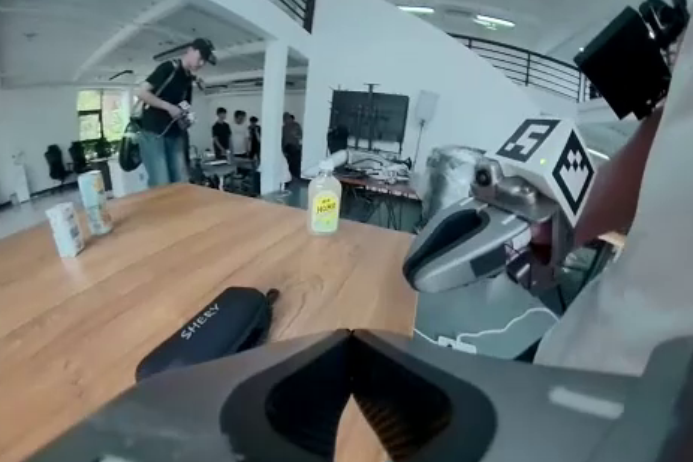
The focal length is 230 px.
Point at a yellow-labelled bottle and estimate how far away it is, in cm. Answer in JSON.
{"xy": [325, 186], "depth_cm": 48.4}
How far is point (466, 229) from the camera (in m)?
0.215
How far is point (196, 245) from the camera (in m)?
0.410
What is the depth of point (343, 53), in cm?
307.6
